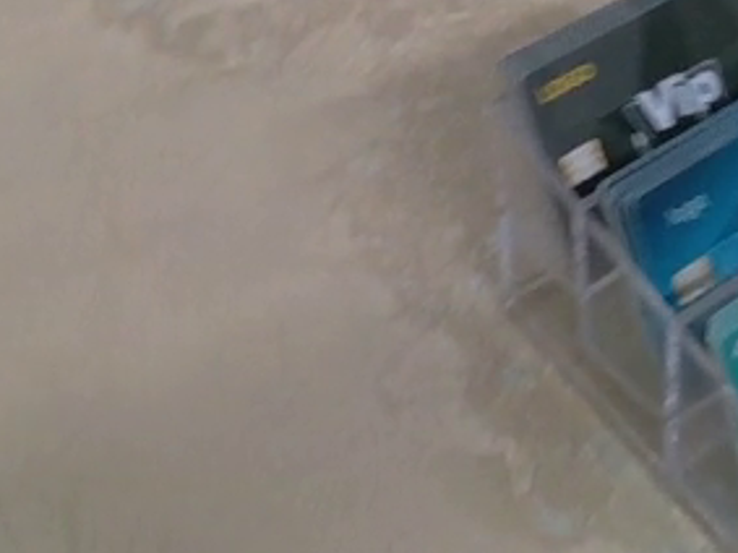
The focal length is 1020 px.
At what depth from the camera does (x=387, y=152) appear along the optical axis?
32.5 cm

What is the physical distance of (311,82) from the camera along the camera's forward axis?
34.0cm

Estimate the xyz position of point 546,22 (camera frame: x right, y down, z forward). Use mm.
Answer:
(62, -90, 360)

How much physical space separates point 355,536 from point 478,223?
0.10 m

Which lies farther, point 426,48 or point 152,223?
point 426,48

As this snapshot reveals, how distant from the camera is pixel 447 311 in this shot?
0.29m

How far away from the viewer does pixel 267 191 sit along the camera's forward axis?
1.033 ft

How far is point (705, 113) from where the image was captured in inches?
10.60

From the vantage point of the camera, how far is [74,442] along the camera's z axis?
0.876ft

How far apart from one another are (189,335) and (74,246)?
0.05m

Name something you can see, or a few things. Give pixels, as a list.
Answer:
- clear rack [611,337]

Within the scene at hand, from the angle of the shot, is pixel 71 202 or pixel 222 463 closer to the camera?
pixel 222 463

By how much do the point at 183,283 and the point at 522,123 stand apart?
0.361 feet

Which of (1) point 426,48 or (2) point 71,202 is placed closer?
(2) point 71,202

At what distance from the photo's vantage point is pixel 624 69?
0.26 m

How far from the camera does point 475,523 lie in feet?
0.86

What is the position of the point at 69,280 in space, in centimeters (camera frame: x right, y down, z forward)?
(-8.8, 0.1, 29.4)

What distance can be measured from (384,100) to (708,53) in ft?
0.35
